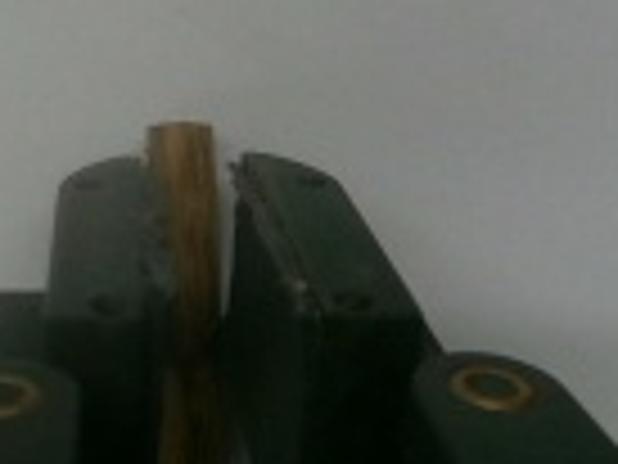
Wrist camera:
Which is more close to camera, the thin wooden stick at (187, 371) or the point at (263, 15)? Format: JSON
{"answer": "thin wooden stick at (187, 371)"}

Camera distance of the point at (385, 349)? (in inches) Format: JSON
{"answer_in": 2.9}

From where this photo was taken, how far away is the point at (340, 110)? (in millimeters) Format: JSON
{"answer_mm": 118}

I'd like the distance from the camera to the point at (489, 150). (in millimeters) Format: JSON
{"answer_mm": 120}

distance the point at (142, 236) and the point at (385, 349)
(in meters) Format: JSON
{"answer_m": 0.022}

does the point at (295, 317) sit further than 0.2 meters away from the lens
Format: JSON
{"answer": false}

